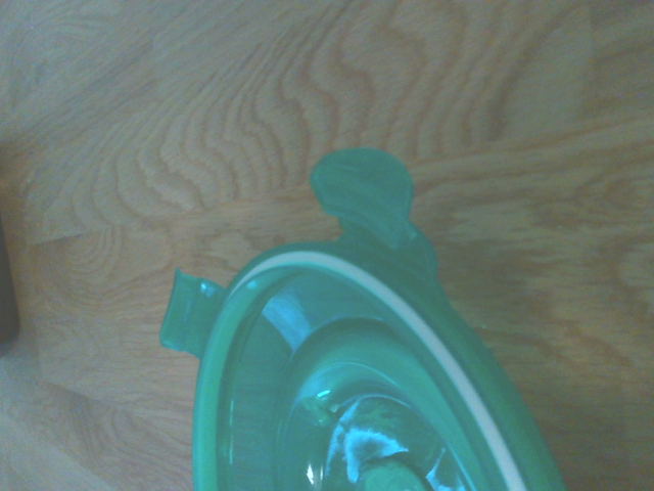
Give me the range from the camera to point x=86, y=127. The picture puts point x=86, y=127 at a depth of 13.7 inches.
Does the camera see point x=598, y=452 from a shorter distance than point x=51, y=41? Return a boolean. True
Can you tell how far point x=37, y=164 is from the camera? Relative to the camera, point x=37, y=164 sits at a depth of 16.8 inches.
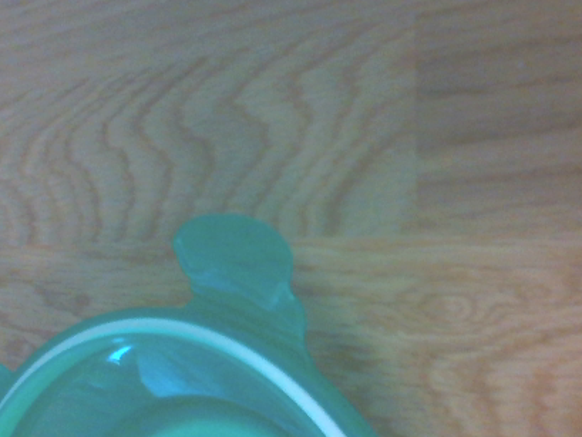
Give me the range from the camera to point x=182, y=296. The picture puts point x=182, y=296 at a depth of 9.4 inches.
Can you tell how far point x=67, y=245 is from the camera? Relative to the camera, point x=67, y=245 sits at a depth of 10.6 inches.
